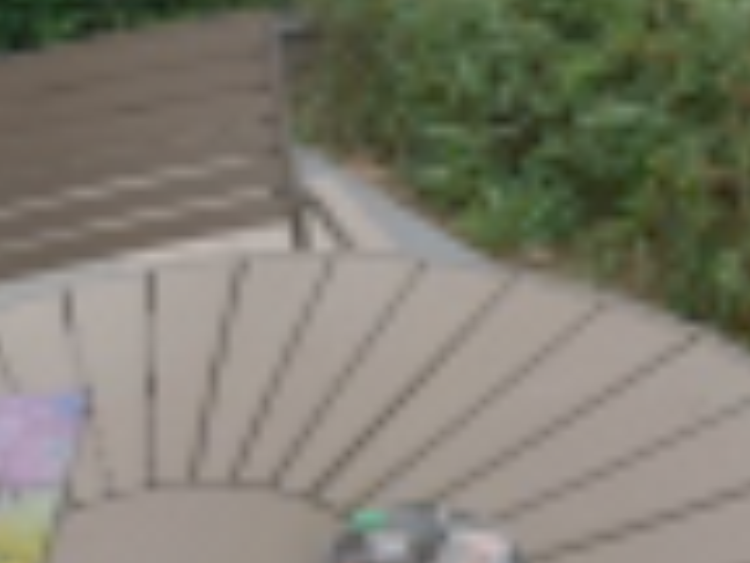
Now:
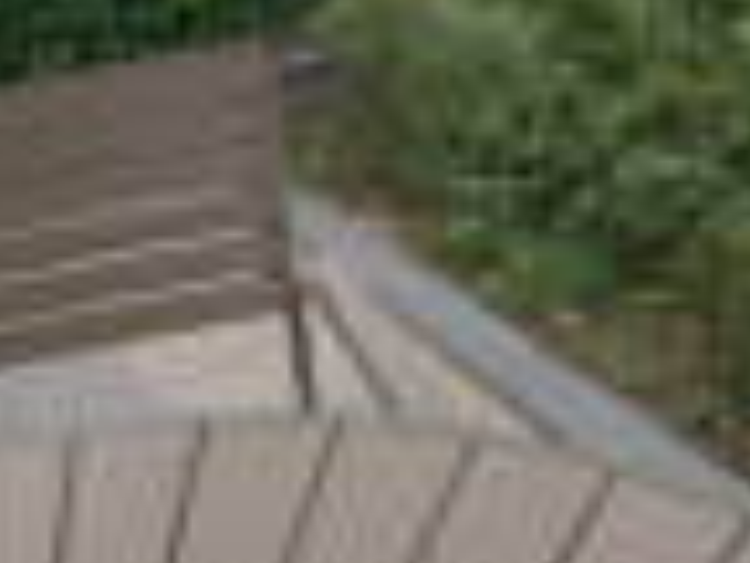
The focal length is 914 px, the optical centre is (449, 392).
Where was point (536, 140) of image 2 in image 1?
[507, 92]
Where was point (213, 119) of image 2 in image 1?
[230, 69]
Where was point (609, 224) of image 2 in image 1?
[575, 167]
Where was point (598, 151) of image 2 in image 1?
[564, 101]
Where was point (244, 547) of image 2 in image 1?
[273, 320]
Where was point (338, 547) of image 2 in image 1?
[333, 318]
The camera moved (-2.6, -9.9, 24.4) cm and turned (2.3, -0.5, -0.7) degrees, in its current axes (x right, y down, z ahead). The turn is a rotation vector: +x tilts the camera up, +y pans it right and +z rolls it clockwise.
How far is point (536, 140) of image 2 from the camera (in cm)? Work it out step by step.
Same point in image 1: (507, 92)
Lens distortion: too large to triangulate
Depth by eye ≈ 232.7 cm
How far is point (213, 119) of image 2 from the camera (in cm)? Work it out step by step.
Same point in image 1: (230, 69)
Lens distortion: too large to triangulate
Depth by eye ≈ 92.8 cm
